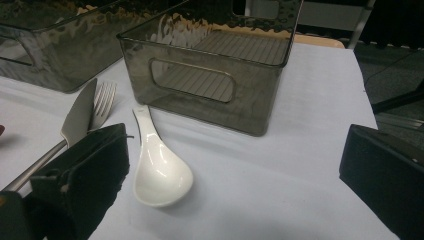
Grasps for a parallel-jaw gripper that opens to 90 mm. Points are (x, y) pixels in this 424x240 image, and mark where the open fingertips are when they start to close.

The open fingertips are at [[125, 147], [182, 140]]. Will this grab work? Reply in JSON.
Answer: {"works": false, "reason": "blocked"}

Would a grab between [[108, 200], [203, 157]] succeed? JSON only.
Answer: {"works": true}

